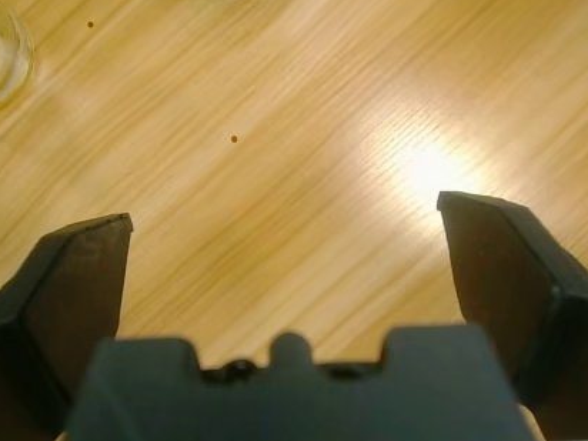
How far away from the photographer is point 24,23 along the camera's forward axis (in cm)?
22.8

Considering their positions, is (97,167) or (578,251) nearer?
(97,167)

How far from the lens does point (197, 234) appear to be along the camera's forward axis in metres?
0.238

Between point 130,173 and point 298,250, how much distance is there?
0.104m

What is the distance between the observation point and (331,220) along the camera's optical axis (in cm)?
24.5

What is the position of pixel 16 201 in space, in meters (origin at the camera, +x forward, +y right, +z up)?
(0.230, -0.154, 0.010)

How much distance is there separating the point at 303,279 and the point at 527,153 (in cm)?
14.9

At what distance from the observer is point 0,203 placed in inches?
9.01

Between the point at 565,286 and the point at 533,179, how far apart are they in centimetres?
20.8

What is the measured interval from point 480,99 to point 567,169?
0.067 m

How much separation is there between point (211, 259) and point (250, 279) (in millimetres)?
25

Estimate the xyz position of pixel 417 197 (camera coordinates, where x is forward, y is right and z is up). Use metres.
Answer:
(0.249, 0.071, 0.013)

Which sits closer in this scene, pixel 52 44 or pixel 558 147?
pixel 52 44

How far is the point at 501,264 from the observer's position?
8.9 cm

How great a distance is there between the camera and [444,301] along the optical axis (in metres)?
0.252

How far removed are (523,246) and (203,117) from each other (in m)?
0.192

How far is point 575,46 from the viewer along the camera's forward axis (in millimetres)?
254

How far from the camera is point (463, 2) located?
0.248 meters

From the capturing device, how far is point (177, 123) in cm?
23.6

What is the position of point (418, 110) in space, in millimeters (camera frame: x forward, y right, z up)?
(247, 71, 63)
